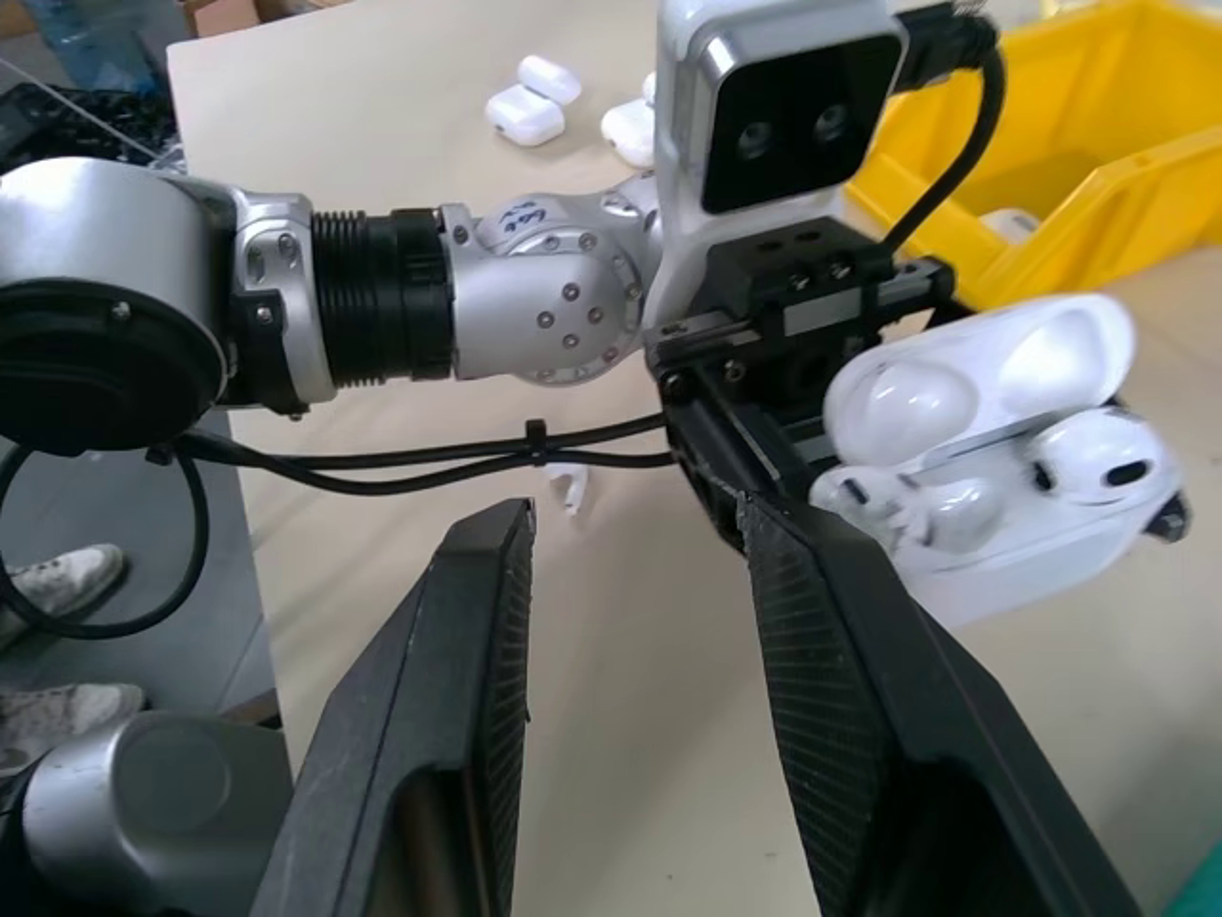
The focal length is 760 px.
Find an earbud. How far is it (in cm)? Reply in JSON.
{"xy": [1100, 457], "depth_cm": 10.5}
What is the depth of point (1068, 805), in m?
0.056
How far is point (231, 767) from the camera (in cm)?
40.1
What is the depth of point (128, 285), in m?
0.185
